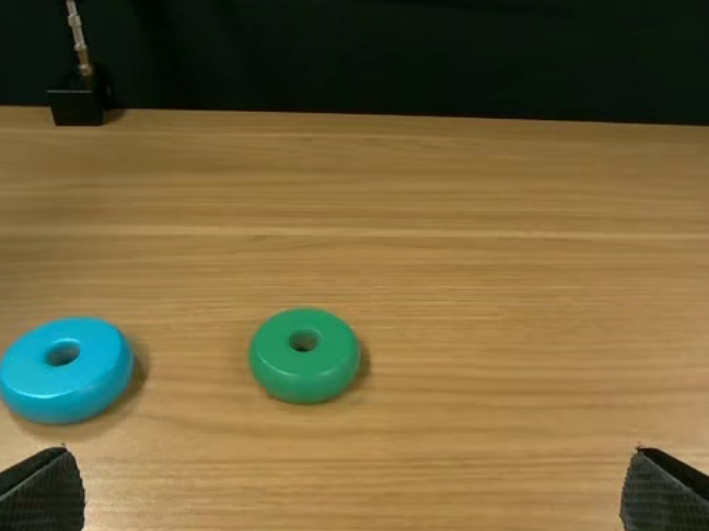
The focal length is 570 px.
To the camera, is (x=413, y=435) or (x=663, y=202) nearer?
(x=413, y=435)

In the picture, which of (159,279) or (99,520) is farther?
(159,279)

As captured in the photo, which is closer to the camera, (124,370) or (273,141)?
(124,370)

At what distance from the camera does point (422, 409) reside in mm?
288

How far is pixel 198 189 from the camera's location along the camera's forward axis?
45.9 centimetres

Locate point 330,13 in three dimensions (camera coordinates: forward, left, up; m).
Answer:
(0.642, 0.027, 0.286)

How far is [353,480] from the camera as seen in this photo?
0.252 m

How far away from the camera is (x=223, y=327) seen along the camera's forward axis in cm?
32.9

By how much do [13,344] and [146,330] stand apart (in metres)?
0.067

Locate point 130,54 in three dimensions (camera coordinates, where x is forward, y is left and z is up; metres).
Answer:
(0.672, 0.269, 0.253)

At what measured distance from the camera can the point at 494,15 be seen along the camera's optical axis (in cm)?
63.7

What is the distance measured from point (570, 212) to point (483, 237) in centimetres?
9.1

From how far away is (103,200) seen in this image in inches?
17.21

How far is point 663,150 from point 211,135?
1.486 feet

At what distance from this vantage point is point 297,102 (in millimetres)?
698

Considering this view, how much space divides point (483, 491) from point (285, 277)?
18.3cm

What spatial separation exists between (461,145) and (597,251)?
191 millimetres

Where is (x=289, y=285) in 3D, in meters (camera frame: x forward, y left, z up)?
(0.365, 0.042, -0.013)

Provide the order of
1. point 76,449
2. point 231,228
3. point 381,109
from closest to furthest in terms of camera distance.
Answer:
point 76,449, point 231,228, point 381,109

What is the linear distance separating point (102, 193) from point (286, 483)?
30.4 cm

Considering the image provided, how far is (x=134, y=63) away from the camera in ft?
2.222

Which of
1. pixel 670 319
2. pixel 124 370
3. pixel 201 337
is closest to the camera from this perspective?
pixel 124 370

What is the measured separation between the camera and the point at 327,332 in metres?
0.301
